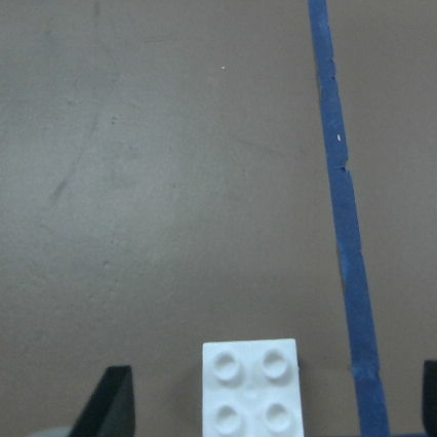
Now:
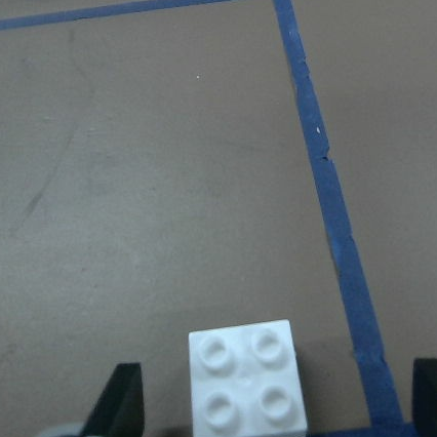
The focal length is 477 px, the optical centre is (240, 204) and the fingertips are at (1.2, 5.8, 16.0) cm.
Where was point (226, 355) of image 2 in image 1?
[235, 368]
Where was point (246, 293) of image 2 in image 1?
[257, 302]
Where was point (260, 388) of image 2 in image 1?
[265, 402]
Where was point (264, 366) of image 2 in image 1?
[269, 381]
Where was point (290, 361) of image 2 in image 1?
[294, 378]
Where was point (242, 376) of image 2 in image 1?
[249, 389]
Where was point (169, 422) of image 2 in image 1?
[180, 416]
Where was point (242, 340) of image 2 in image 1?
[251, 354]
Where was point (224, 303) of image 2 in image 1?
[235, 308]
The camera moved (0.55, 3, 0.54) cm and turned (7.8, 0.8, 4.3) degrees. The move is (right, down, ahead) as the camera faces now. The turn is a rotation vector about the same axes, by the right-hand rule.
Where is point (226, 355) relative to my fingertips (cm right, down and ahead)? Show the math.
Same point in image 1: (235, 368)
Lens distortion: small
Without the rotation = (235, 368) rotated by (-7.8, -0.8, -4.3) degrees = (243, 445)
Parallax in y = 445 - 355 = 90 px
Pixels from centre = 445 - 204 = 241 px
Depth = (focal length * move down - pixels from centre * move ahead) / parallax = (477 * 3 - 241 * 0.54) / 90 = (1431 - 130.14) / 90 = 1300.86 / 90 = 14.5 cm
Right of the camera = (x - centre x) * depth / focal length = (226 - 240) * 14.5 / 477 = -0.4 cm
Down from the camera = (y - centre y) * depth / focal length = (355 - 204) * 14.5 / 477 = 4.6 cm
Offset = (right, down, depth) - fingertips = (-0.4, 4.6, 14.5) - (1.2, 5.8, 16.0) = (-1.6, -1.2, -1.5) cm
Between the fingers? maybe
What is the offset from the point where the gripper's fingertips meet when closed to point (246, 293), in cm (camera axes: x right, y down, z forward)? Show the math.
Same point in image 1: (257, 302)
Lens distortion: small
Without the rotation = (257, 302) rotated by (-7.8, -0.8, -4.3) degrees = (261, 371)
Parallax in y = 371 - 293 = 78 px
Pixels from centre = 371 - 204 = 167 px
Depth = (focal length * move down - pixels from centre * move ahead) / parallax = (477 * 3 - 167 * 0.54) / 78 = (1431 - 90.18) / 78 = 1340.82 / 78 = 17.2 cm
Right of the camera = (x - centre x) * depth / focal length = (246 - 240) * 17.2 / 477 = 0.2 cm
Down from the camera = (y - centre y) * depth / focal length = (293 - 204) * 17.2 / 477 = 3.2 cm
Offset = (right, down, depth) - fingertips = (0.2, 3.2, 17.2) - (1.2, 5.8, 16.0) = (-1.0, -2.6, 1.2) cm
Between the fingers? no
